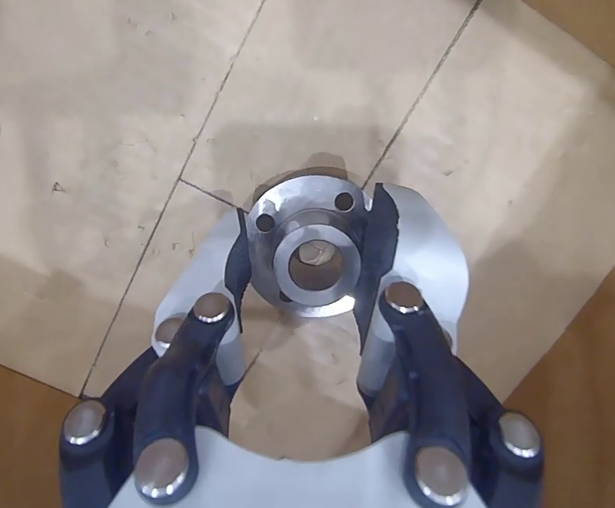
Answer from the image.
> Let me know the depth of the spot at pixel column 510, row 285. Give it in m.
Maybe 0.16 meters.
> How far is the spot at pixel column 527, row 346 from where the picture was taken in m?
That's 0.17 meters.
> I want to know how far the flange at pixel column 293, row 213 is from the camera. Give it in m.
Around 0.13 meters.
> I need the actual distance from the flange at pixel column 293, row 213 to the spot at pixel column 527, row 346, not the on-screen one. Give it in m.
~0.13 meters
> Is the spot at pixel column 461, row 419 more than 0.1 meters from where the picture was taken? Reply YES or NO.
NO
